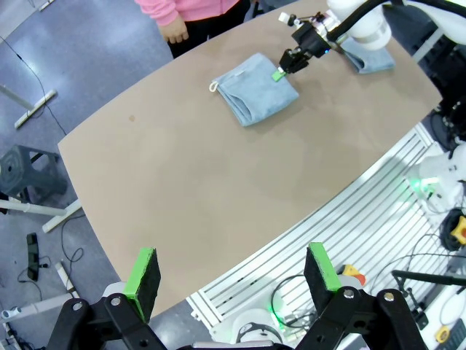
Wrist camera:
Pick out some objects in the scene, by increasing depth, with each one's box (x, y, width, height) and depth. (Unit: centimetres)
blue folded towel: [341, 38, 54, 36]; 68.7 cm
blue folded towel: [210, 53, 89, 73]; 68.9 cm
gray plastic stool: [0, 145, 67, 58]; 121.1 cm

